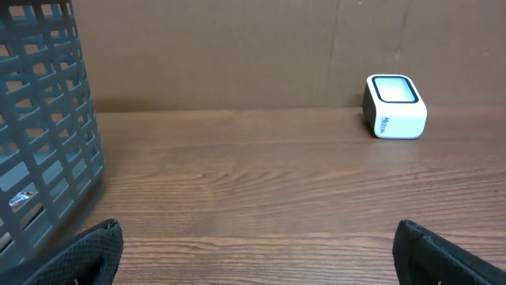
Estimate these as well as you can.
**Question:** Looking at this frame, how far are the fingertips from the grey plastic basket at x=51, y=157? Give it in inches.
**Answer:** 10.9

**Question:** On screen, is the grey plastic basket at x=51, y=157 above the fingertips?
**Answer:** yes

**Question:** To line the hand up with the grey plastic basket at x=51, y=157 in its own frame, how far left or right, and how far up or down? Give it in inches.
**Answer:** 8.4 to the left and 2.3 down

